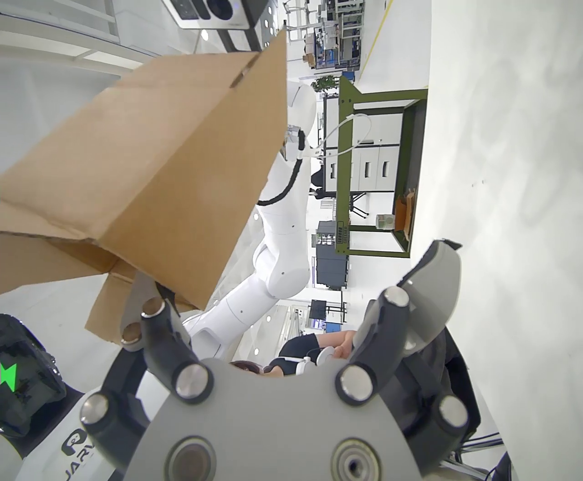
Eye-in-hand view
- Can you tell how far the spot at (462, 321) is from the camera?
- 30.1 cm
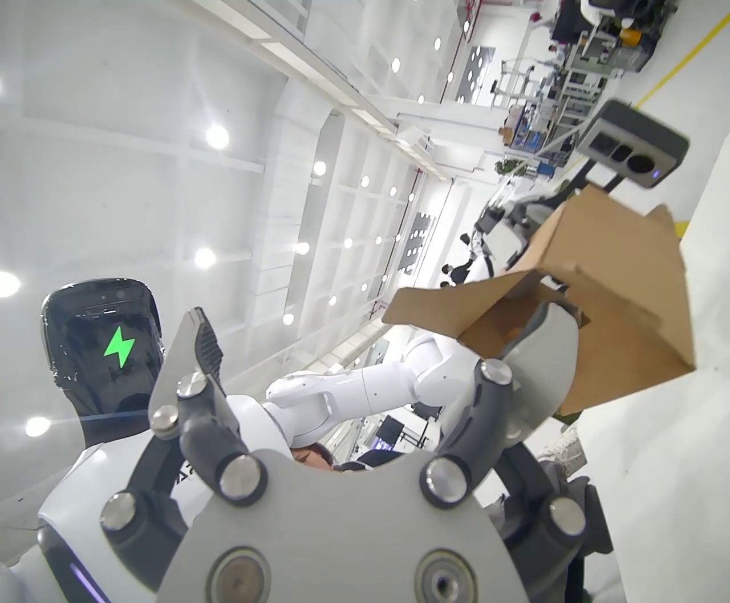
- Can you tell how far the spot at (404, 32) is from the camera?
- 390.5 cm
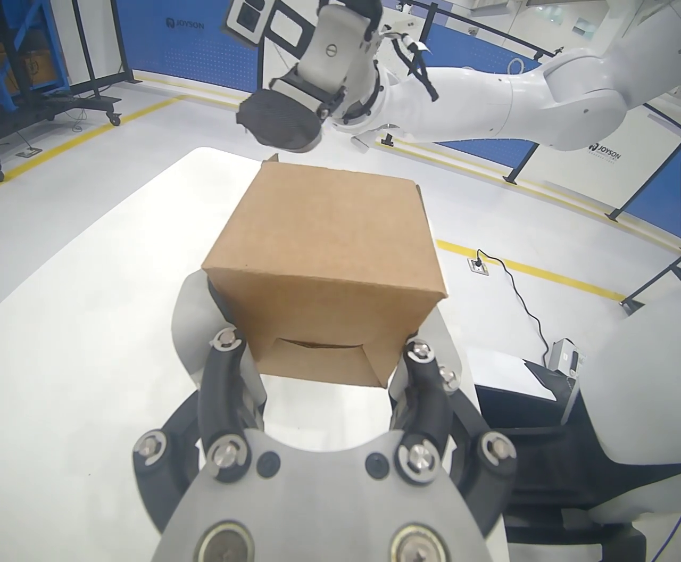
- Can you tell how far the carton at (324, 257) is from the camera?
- 8.7 cm
